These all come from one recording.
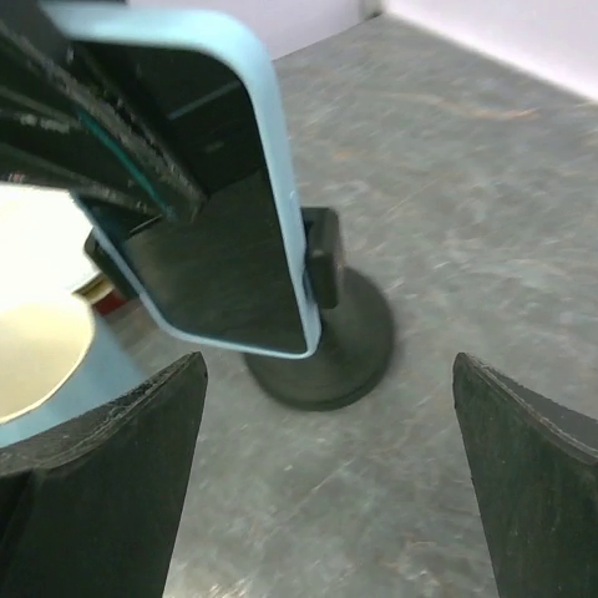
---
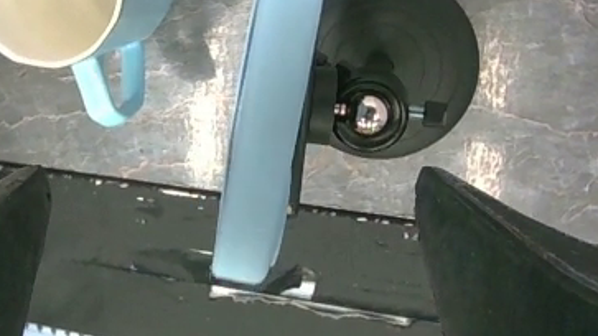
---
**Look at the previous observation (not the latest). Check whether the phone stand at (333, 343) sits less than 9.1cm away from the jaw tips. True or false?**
False.

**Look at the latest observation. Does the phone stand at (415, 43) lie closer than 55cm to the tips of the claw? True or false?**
True.

